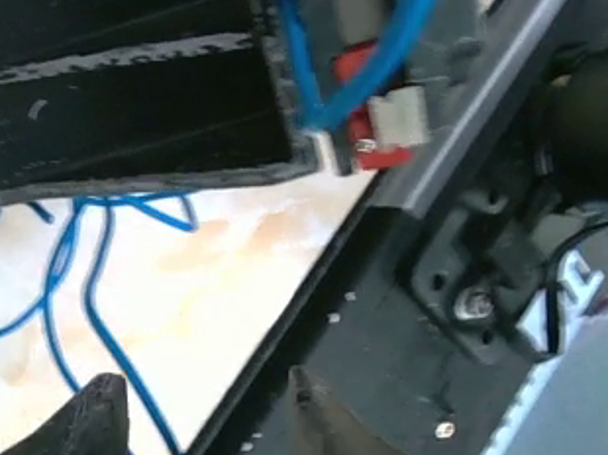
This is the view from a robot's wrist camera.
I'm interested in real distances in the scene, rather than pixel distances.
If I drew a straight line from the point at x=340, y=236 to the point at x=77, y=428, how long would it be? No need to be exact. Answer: 19 cm.
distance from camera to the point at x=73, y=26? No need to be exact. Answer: 12 cm.
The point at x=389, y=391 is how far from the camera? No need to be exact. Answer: 30 cm.
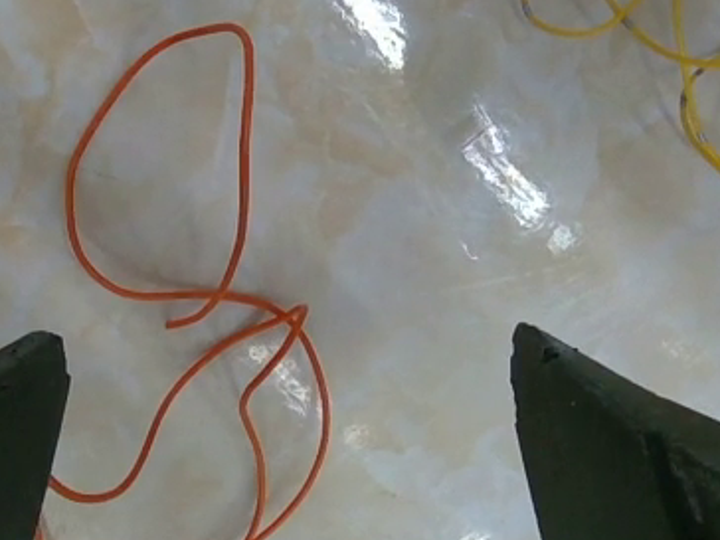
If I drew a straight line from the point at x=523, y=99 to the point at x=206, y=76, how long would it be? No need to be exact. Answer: 8 cm.
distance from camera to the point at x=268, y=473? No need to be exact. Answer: 21 cm.
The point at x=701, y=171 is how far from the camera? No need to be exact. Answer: 22 cm.
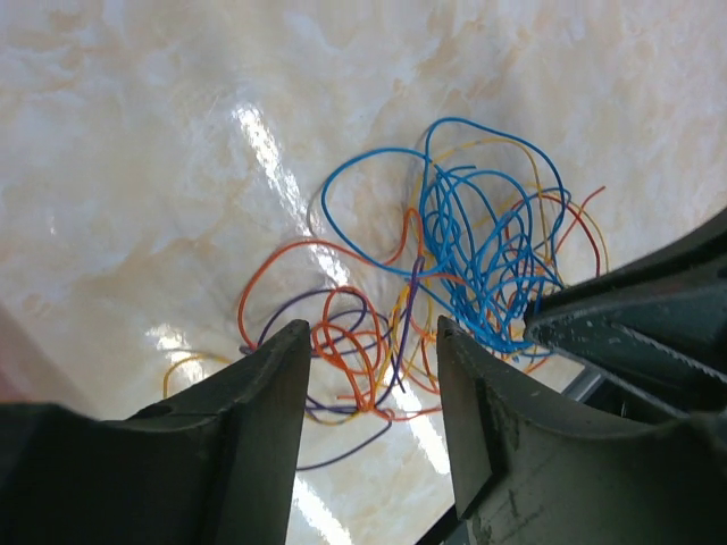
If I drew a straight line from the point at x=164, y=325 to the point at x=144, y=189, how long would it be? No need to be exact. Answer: 6 cm.
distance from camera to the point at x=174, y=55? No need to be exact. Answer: 17 cm.
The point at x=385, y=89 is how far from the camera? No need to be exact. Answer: 22 cm.
